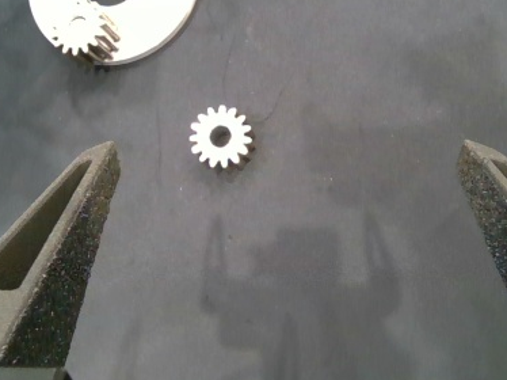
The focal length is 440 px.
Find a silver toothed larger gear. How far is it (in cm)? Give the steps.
Pixel: (221, 139)
Endpoints: (190, 136), (250, 136)
Size in the image = 250 − 190 = 60 px
Actual size ≈ 4.0 cm
Depth = focal length × actual size / size in the image = 440 × 4.0 / 60 = 29.3 cm
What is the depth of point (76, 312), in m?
0.097
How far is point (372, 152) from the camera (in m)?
0.301
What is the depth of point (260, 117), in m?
0.315
